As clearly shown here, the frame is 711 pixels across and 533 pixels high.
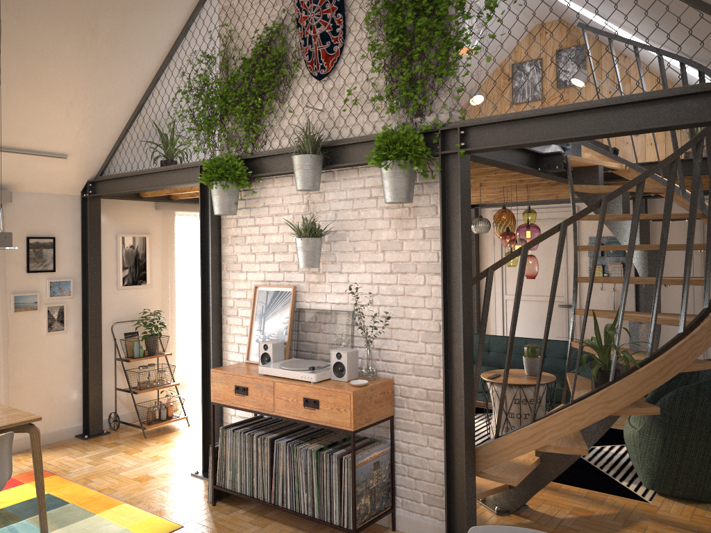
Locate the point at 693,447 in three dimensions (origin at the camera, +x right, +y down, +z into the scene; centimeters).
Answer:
(228, 140, 416)

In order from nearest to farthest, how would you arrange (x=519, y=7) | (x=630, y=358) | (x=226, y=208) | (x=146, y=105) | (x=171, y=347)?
(x=630, y=358), (x=226, y=208), (x=146, y=105), (x=171, y=347), (x=519, y=7)

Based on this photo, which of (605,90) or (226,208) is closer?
(226,208)

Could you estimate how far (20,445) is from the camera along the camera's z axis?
5.60 metres

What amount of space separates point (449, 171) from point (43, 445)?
469 centimetres

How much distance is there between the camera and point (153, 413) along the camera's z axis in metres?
6.17

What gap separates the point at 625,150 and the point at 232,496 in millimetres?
5985

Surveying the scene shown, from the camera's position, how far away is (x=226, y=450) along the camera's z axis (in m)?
4.27

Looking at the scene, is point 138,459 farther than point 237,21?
Yes

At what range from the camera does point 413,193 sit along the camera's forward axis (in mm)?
3711

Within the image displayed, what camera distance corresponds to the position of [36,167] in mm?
5545

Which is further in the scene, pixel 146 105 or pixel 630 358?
pixel 146 105

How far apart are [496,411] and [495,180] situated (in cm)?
204

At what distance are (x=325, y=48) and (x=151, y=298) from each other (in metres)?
3.78

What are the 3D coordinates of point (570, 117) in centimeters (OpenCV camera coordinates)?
(113, -65, 324)

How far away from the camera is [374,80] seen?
13.3ft

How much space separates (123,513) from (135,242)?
3120mm

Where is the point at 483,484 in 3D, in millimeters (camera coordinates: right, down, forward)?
(862, 1640, 4139)

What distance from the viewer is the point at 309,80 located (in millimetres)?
4401

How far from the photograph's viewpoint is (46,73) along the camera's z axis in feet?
15.9

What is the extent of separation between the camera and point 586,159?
15.7ft

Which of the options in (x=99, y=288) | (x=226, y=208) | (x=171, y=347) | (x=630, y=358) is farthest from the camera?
(x=171, y=347)

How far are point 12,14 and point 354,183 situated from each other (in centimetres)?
271
